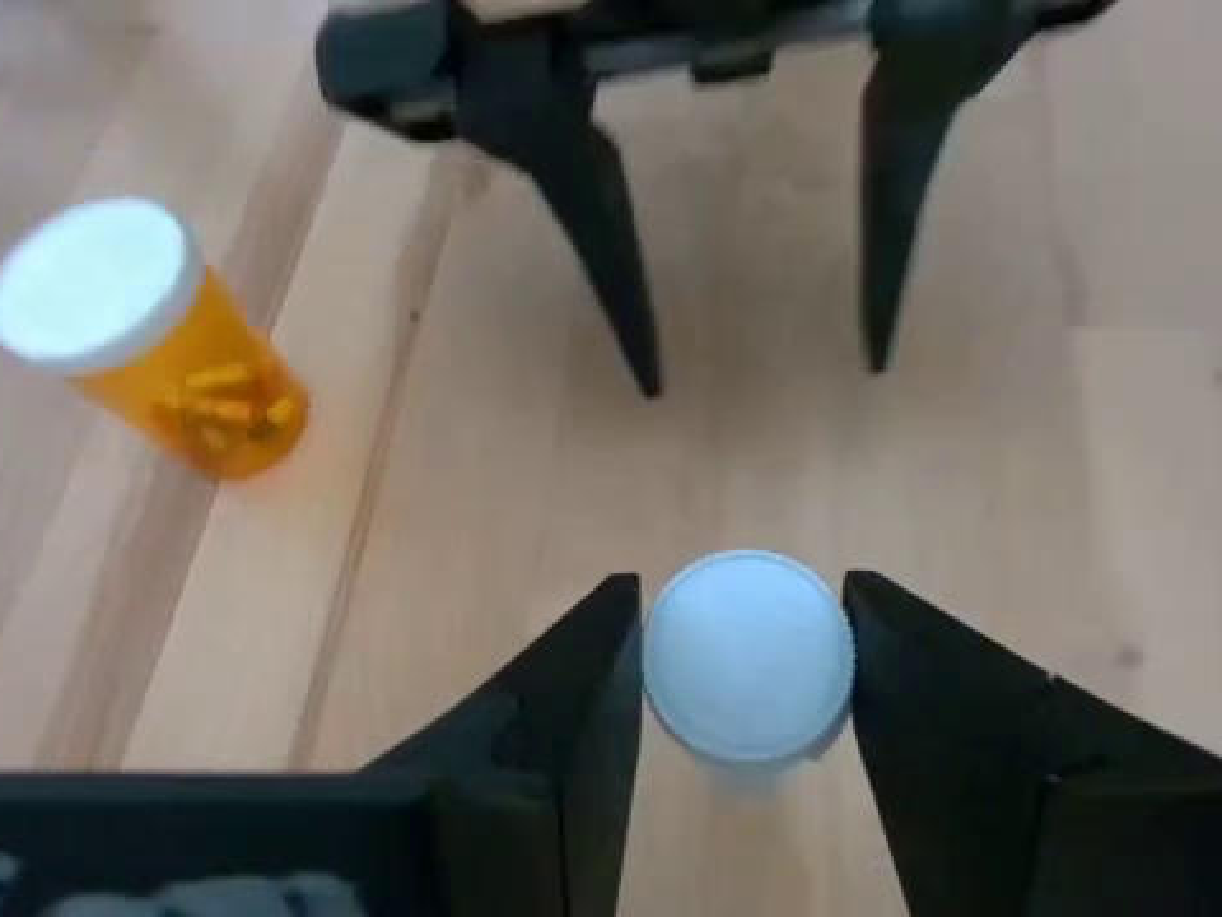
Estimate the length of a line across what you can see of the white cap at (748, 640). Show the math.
True size: about 2.6 cm
Edge pixels: (748, 551), (748, 770)
Size in the image = 770 - 551 = 219 px
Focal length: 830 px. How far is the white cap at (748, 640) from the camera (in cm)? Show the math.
Depth = focal length * true size / size in the image = 830 * 2.6 / 219 = 9.9 cm
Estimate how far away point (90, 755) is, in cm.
19.7
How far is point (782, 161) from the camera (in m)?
0.265
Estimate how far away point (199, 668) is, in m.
0.205
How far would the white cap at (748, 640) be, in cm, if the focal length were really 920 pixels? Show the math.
Depth = focal length * true size / size in the image = 920 * 2.6 / 219 = 10.9 cm
